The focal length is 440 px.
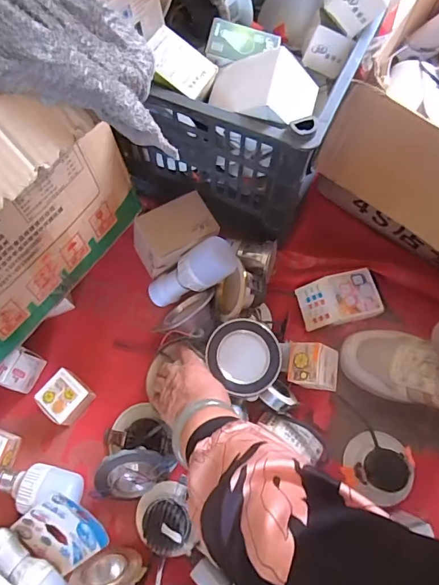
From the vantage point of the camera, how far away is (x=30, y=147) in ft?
1.053

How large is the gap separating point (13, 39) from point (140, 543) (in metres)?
0.579

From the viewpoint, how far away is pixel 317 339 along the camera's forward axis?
645 mm

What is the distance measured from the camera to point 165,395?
525 mm

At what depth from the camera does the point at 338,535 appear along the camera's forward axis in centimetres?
25.9

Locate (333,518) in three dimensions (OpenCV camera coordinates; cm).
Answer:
(6.6, 13.0, 27.1)

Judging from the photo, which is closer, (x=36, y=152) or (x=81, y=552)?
(x=36, y=152)

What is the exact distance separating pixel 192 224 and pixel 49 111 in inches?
11.76

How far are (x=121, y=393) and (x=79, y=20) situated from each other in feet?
1.559

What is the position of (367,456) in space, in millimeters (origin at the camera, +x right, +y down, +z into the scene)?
(187, 207, 590)

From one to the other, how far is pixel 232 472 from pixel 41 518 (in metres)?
0.330

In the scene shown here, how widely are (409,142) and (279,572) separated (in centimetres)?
43.1

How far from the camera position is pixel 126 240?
707 mm

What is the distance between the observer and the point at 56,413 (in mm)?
579

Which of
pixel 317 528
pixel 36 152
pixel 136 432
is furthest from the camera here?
pixel 136 432

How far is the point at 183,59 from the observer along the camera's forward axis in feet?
1.526

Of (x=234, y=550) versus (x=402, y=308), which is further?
(x=402, y=308)

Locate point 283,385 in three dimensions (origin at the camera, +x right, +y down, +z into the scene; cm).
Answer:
(8.8, 13.0, 63.5)

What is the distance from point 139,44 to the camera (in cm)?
35.3

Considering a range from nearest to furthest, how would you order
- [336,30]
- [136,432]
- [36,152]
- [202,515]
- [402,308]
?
[36,152] < [202,515] < [336,30] < [136,432] < [402,308]

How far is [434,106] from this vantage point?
1.806 ft

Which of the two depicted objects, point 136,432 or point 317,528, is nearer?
point 317,528

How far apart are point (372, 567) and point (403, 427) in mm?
442
